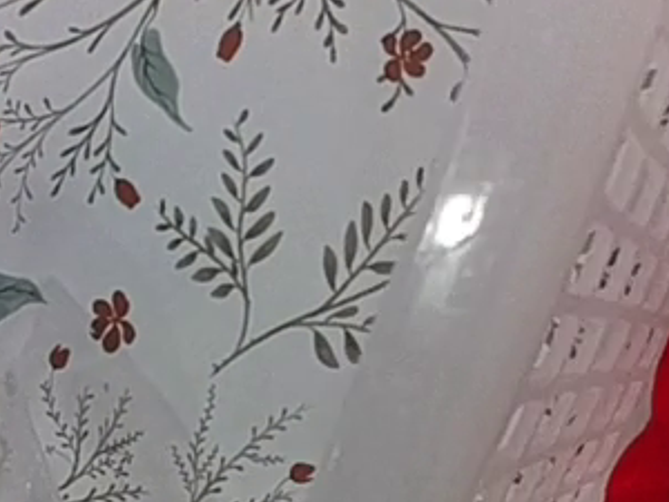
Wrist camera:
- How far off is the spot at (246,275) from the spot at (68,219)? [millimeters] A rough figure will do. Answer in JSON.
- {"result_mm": 61}
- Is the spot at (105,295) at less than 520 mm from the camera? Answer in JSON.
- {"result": true}
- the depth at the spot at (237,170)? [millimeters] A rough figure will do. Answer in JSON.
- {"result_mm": 195}
